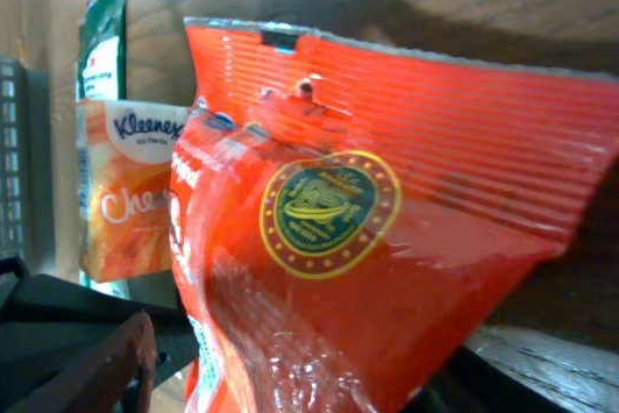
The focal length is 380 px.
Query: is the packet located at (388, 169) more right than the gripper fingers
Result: Yes.
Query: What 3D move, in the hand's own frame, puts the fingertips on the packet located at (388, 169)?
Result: 27 mm to the right, 44 mm up, 5 mm forward.
